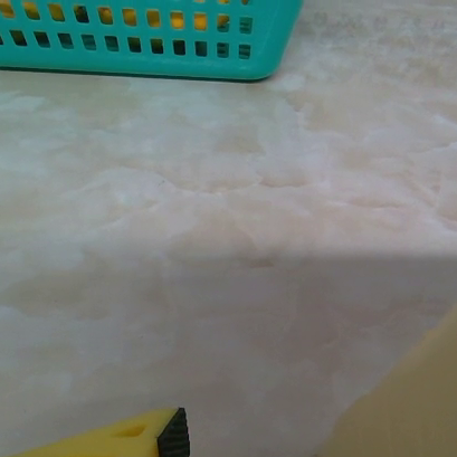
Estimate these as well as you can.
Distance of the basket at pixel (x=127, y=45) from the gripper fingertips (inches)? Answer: Around 7.8 inches to the basket at pixel (x=127, y=45).
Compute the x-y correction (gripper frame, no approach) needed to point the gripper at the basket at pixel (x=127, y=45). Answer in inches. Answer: Move 2.9 inches to the left and 3.1 inches up.
